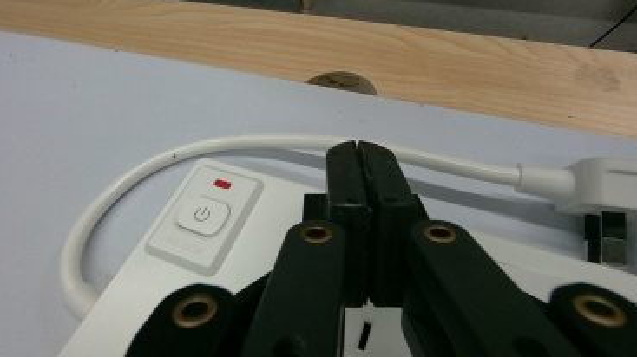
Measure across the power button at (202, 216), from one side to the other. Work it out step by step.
Actual span ≈ 1.3 cm
Edge pixels: (196, 233), (209, 199)
Span in pixels = √((209 − 196)² + (233 − 199)²) = 36 px
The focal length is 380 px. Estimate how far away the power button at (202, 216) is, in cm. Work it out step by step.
Distance from the camera = focal length × actual span ÷ span in pixels = 380 × 1.3 ÷ 36 = 13.7 cm
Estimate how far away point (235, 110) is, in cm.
20.5
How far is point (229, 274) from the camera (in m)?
0.120
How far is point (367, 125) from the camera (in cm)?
19.0
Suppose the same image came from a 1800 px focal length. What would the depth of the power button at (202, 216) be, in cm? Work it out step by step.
Distance from the camera = focal length × actual span ÷ span in pixels = 1800 × 1.3 ÷ 36 = 65.0 cm
